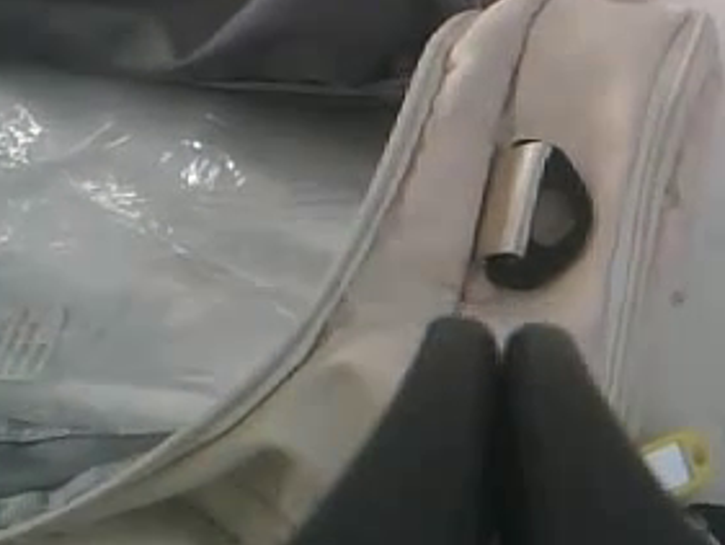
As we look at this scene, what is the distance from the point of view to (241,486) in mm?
352

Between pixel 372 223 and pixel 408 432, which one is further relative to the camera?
pixel 372 223

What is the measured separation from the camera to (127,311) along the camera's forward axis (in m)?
0.47

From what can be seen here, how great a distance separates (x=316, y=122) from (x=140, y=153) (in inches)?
2.77

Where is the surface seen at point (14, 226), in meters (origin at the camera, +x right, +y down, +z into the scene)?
(-0.129, -0.019, 0.498)

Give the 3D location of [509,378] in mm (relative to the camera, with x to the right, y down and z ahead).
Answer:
(12, 9, 105)

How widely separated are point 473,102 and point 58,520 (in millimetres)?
165

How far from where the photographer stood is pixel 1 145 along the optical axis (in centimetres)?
52.4

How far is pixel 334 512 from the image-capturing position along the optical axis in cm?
8.7

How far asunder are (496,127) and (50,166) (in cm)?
20.0

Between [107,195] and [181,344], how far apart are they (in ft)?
0.27

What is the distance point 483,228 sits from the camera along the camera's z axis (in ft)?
1.26

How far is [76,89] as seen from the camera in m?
0.53

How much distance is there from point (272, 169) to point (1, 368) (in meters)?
0.12

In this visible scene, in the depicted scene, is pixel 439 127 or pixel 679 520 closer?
pixel 679 520

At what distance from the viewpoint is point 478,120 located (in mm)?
392

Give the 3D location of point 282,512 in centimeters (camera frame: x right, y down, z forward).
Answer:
(-2.0, 6.1, 34.7)

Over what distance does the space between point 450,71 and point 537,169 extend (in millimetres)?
42

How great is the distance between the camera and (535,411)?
3.90 inches

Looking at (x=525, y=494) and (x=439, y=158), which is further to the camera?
(x=439, y=158)

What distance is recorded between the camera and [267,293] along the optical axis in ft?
1.53
